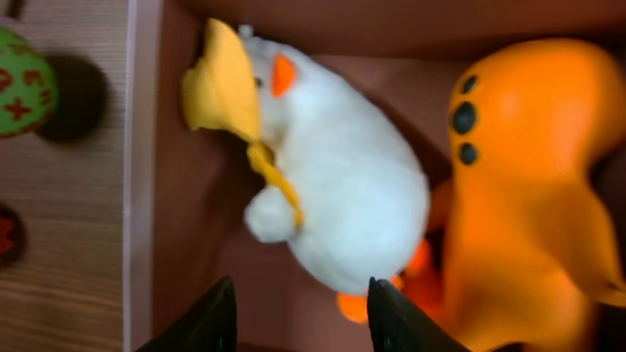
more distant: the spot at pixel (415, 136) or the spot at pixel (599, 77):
the spot at pixel (415, 136)
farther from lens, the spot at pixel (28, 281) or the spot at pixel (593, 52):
the spot at pixel (28, 281)
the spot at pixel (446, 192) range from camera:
167 millimeters
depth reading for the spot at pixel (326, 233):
123 millimeters
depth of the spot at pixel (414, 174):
123 millimeters
